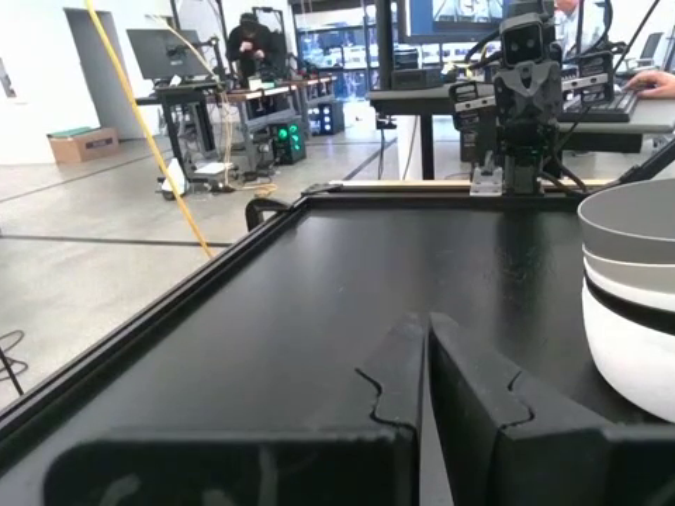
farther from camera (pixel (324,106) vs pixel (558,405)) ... pixel (324,106)
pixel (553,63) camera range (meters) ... 0.5
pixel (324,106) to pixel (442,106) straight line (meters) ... 5.1
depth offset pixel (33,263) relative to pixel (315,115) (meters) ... -2.7
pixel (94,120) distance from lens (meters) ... 6.4
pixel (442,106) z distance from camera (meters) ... 1.2
